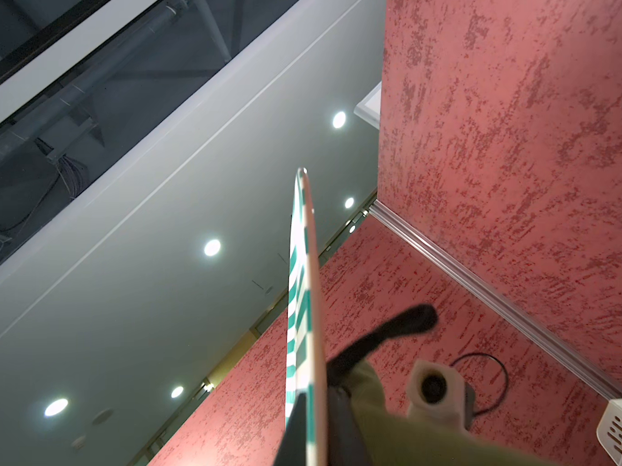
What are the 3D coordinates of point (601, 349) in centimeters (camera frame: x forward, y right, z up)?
(62.0, 60.5, -22.7)

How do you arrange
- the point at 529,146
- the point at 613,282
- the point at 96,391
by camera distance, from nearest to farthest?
1. the point at 529,146
2. the point at 613,282
3. the point at 96,391

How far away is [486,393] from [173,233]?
5.962ft

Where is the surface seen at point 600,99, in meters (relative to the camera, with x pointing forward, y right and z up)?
(0.314, 0.304, 0.131)

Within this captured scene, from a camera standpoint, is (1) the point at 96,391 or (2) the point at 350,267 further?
(1) the point at 96,391

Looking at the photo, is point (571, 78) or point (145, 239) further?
point (145, 239)

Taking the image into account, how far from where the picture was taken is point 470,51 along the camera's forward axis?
38.0 cm

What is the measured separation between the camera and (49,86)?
108.9 cm

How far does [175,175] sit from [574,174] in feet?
5.716

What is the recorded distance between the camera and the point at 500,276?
2.327 feet

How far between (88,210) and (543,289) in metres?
1.784

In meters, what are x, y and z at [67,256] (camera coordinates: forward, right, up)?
(1.536, -1.202, -0.110)

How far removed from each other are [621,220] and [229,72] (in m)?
1.691

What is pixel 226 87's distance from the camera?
166.2 cm

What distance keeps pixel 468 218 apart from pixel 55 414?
2.793 m

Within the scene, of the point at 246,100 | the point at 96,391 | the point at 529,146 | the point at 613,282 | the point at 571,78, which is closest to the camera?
the point at 571,78

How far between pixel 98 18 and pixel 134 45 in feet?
1.251

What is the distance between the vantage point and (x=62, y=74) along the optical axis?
108.7 centimetres

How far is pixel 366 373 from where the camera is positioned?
15.9cm

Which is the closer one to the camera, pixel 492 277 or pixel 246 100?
pixel 492 277

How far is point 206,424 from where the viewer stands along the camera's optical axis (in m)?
0.793

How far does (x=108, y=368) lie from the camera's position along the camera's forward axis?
2.215 meters

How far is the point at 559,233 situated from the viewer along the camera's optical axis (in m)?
0.482
